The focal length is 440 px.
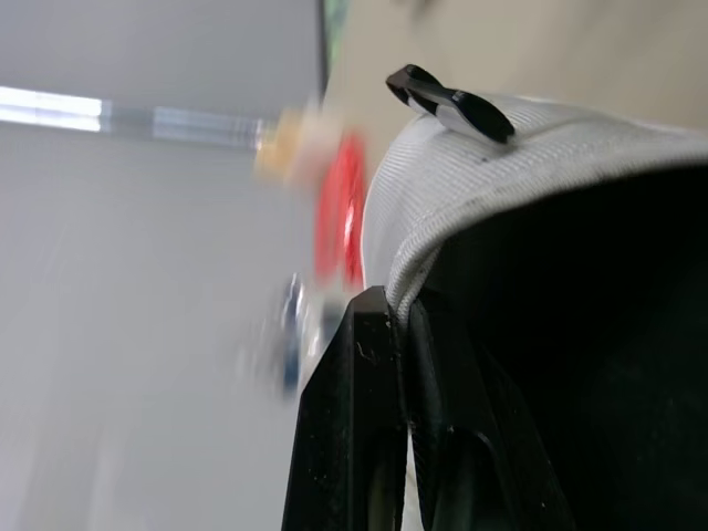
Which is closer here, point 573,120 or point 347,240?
point 573,120

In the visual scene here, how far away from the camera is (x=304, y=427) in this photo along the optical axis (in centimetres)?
6.1

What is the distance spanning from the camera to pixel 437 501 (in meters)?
0.063

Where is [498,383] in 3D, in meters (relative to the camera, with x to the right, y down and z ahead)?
(0.022, 0.018, 0.067)

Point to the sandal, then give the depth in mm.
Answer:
[498,166], 79 mm

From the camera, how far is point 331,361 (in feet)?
0.227

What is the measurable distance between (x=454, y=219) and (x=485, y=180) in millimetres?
10

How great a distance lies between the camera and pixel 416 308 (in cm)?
7.8

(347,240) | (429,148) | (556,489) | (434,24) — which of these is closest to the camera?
(556,489)

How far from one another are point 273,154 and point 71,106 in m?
0.485

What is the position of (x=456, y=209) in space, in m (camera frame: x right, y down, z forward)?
(0.017, -0.010, 0.074)

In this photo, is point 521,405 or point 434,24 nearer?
point 521,405

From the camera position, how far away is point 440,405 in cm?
6.1

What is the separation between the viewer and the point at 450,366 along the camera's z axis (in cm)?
6.6

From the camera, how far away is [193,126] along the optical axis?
89.0 centimetres

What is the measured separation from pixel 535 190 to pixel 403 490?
1.95 inches

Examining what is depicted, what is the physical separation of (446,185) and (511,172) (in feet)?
0.049

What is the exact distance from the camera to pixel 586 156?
0.232 feet
